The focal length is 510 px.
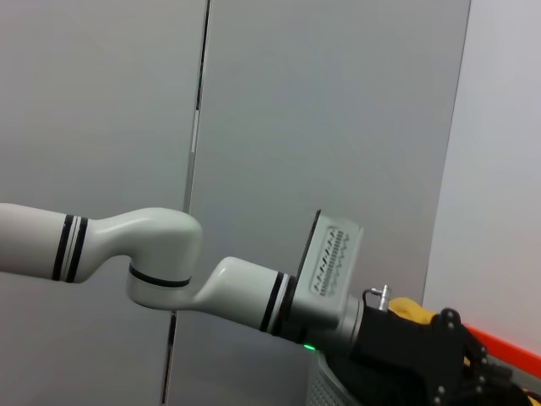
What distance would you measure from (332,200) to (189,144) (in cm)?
23.5

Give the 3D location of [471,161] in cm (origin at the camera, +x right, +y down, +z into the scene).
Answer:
(30.0, -6.7, 79.3)

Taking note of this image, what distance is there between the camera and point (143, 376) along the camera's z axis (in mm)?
745

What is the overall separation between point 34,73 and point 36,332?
344mm

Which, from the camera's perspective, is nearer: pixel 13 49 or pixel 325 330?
pixel 325 330

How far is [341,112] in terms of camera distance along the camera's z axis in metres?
0.78

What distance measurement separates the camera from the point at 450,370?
43.4 cm

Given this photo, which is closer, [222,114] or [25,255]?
[25,255]

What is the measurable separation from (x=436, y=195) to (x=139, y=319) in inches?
19.87

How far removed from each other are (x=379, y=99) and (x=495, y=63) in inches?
6.91

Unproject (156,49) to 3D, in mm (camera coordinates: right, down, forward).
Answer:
(-162, -210, 699)

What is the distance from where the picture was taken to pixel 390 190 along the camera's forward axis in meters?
0.82

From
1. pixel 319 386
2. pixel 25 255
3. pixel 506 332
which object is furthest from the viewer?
pixel 506 332

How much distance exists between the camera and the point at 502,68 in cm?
75.6

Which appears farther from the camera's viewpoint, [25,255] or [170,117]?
[170,117]

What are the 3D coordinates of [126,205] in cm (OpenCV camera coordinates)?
(-20.6, 0.2, 70.7)

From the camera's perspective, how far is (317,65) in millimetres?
761

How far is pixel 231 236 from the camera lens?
752 mm

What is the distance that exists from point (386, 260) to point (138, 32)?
1.652 feet

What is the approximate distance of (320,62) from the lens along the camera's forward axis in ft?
2.50

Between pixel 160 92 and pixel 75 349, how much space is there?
37.4 cm

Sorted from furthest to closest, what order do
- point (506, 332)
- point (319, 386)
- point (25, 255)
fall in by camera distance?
point (506, 332) → point (319, 386) → point (25, 255)

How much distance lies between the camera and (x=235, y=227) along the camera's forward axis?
75.2 centimetres
